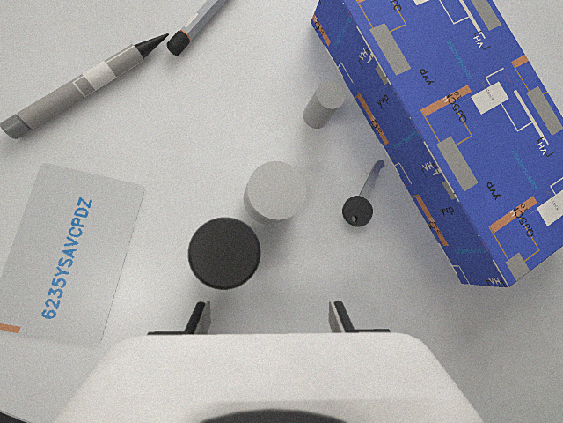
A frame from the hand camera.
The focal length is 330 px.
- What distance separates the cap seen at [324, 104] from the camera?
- around 183 mm
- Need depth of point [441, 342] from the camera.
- around 206 mm
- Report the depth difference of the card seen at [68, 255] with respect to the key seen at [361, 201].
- around -35 mm
